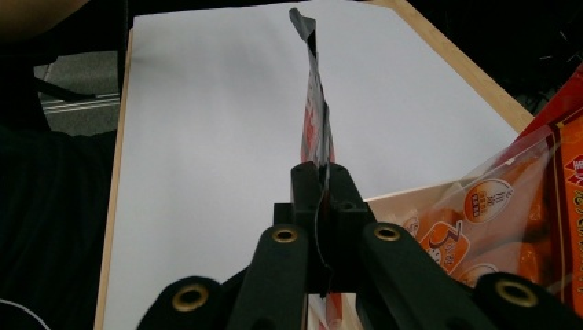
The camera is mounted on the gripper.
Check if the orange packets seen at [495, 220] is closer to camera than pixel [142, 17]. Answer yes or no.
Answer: Yes.
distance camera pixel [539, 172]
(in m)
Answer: Depth: 0.17 m.
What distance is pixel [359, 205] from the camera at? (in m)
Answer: The depth is 0.08 m.
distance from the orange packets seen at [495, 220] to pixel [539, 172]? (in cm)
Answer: Roughly 4 cm.
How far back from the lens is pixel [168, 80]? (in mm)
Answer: The depth is 445 mm.
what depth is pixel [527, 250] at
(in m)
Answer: Close to 0.15 m.
